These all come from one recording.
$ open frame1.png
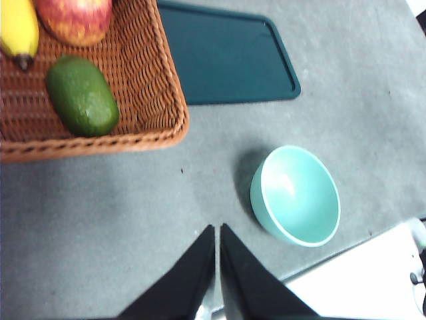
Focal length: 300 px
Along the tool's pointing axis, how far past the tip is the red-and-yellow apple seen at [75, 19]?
0.210m

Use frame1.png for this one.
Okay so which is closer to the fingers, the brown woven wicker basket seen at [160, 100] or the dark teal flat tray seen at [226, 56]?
The brown woven wicker basket

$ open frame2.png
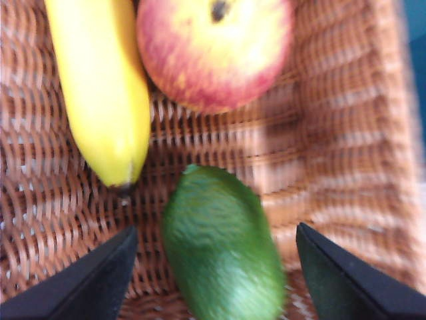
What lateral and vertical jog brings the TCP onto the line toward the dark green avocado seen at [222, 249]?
Right by 0.001m; down by 0.011m

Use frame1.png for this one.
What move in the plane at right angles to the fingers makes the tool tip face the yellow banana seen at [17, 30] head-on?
Left by 0.178m; up by 0.085m

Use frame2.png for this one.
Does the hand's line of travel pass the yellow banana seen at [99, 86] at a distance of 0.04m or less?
No

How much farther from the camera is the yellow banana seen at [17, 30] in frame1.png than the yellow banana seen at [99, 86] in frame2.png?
0.128m

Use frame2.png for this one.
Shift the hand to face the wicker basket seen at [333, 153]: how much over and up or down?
Right by 0.062m; up by 0.016m

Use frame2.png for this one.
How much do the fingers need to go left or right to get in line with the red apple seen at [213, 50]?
Left by 0.003m

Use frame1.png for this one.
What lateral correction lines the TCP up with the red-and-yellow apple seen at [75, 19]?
Left by 0.135m

